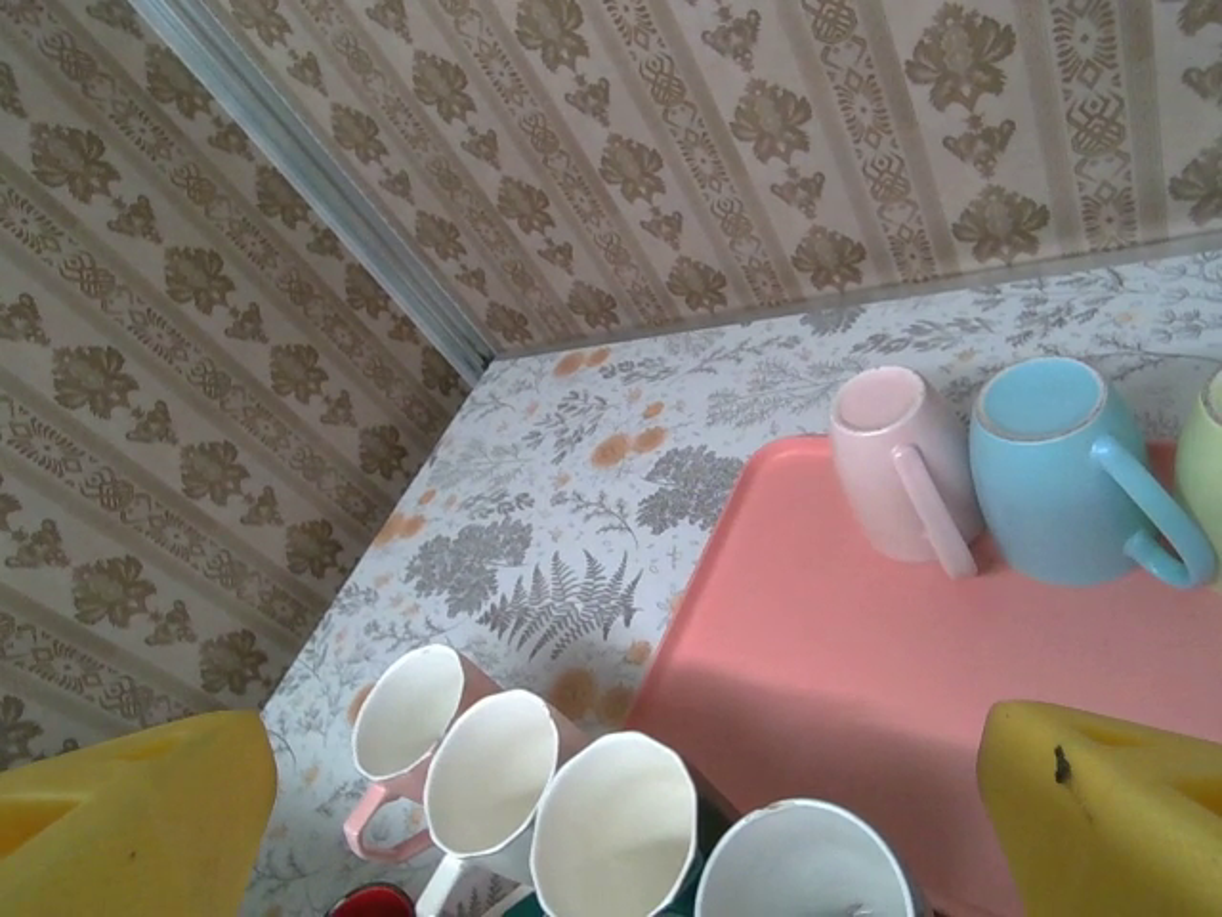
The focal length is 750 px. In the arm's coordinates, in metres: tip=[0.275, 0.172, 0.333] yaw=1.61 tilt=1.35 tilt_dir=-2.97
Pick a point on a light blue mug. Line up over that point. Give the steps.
Light blue mug: at (1075, 507)
Where the gripper would land: below the picture
Gap right in the picture ≈ 0.108 m
Gap up in the picture ≈ 0.202 m
Picture right, in the arm's axes = (cos(yaw), sin(yaw)) = (cos(1.61), sin(1.61)) = (-0.039, 0.999)
Picture up, in the arm's axes = (-sin(yaw), cos(yaw)) = (-0.999, -0.039)
Move = gap right · picture right + gap up · picture up = 0.108 · (-0.039, 0.999) + 0.202 · (-0.999, -0.039) = (-0.206, 0.100) m
Target = tip + move = (0.275, 0.172) + (-0.206, 0.100) = (0.069, 0.272) m
Length of the move = √((-0.206)² + 0.100²) = 0.229 m
Lined up before the move (within 0.02 m)? 0.229 ≥ 0.02, so no
